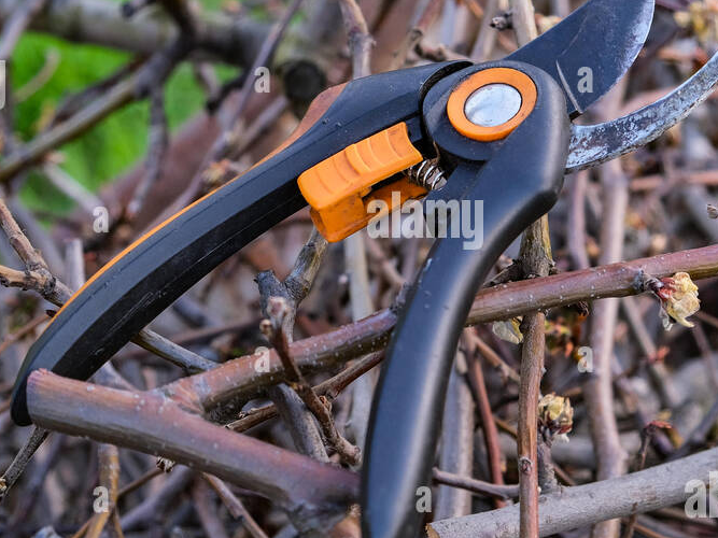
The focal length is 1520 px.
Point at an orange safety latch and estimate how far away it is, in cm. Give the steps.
Position in the image: (356, 181)
Edges: (313, 216), (412, 146)
Span in the image = √((412 - 313)² + (216 - 146)²) = 121 px
Real span ≈ 3.1 cm
Depth = focal length × real span / span in the image = 1520 × 3.1 / 121 = 38.9 cm
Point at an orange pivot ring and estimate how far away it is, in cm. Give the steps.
Position in the image: (491, 102)
Edges: (449, 121), (536, 83)
Span in the image = √((536 - 449)² + (121 - 83)²) = 95 px
Real span ≈ 2.5 cm
Depth = focal length × real span / span in the image = 1520 × 2.5 / 95 = 40.0 cm
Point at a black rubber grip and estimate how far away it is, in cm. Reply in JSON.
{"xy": [442, 320], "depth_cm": 34.5}
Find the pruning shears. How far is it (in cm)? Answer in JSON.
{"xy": [393, 170], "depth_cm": 39.2}
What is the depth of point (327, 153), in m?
0.40
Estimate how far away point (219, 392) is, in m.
0.35
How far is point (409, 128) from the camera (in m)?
0.40
